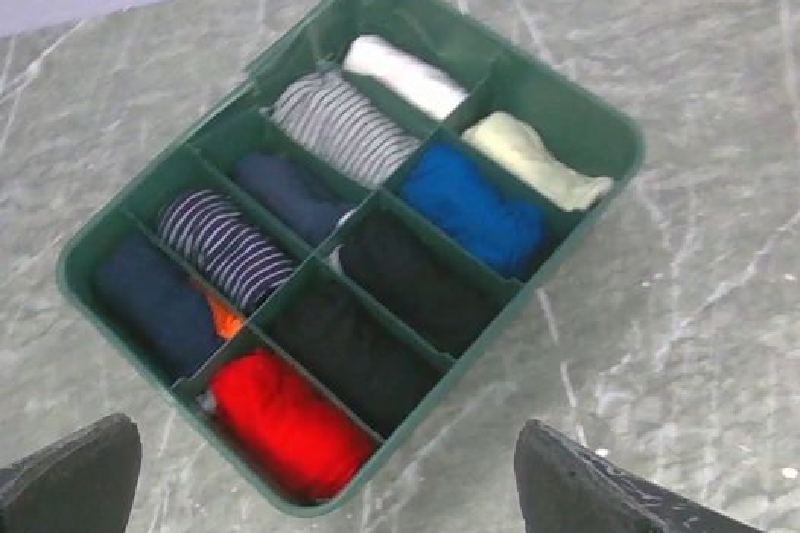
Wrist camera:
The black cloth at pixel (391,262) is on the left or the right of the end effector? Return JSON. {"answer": "right"}
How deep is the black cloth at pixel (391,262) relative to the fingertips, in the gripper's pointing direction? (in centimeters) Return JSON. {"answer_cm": 21.4}
